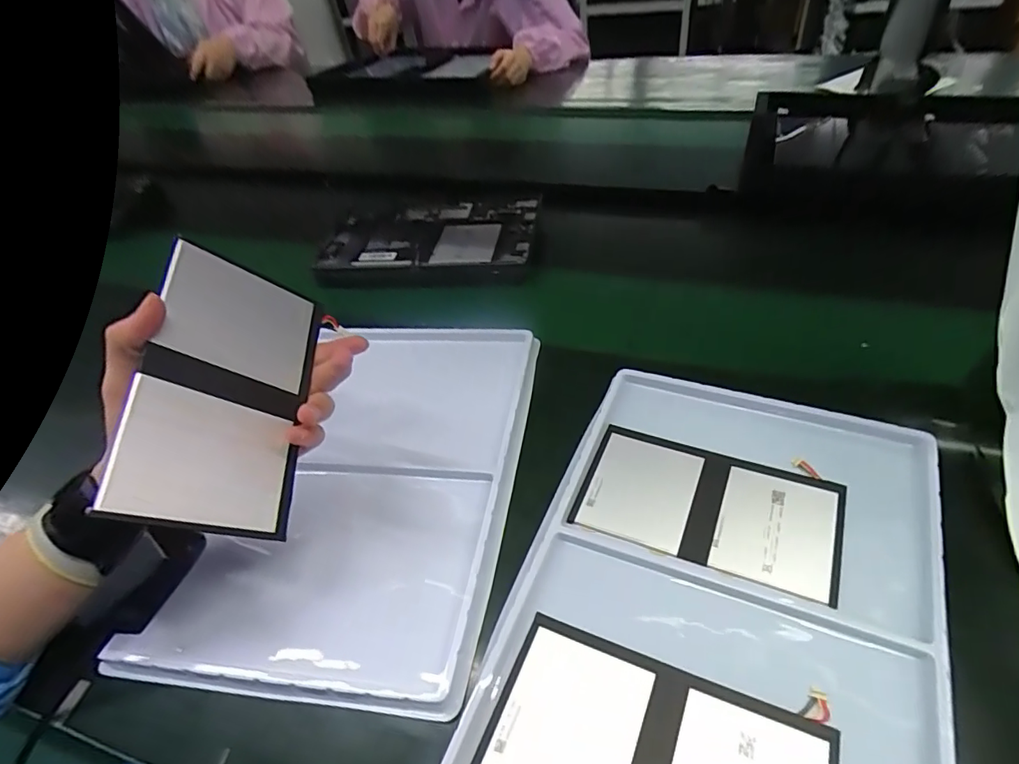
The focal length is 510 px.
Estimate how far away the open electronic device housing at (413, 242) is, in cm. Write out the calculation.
Edge pixels: (320, 247), (537, 239)
True size ≈ 26.2 cm
Size in the image = √((537 − 320)² + (247 − 239)²) = 217 px
Depth = focal length × true size / size in the image = 510 × 26.2 / 217 = 61.6 cm
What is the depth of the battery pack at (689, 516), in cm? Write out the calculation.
Edge pixels: (590, 467), (842, 548)
True size ≈ 18.5 cm
Size in the image = √((842 − 590)² + (548 − 467)²) = 265 px
Depth = focal length × true size / size in the image = 510 × 18.5 / 265 = 35.6 cm
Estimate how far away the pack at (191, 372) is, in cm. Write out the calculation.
Edge pixels: (199, 245), (151, 525)
True size ≈ 17.1 cm
Size in the image = √((199 − 151)² + (525 − 245)²) = 284 px
Depth = focal length × true size / size in the image = 510 × 17.1 / 284 = 30.7 cm
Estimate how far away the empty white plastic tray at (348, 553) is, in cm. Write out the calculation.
Edge pixels: (100, 673), (537, 341)
True size ≈ 43.2 cm
Size in the image = √((537 − 100)² + (673 − 341)²) = 549 px
Depth = focal length × true size / size in the image = 510 × 43.2 / 549 = 40.1 cm
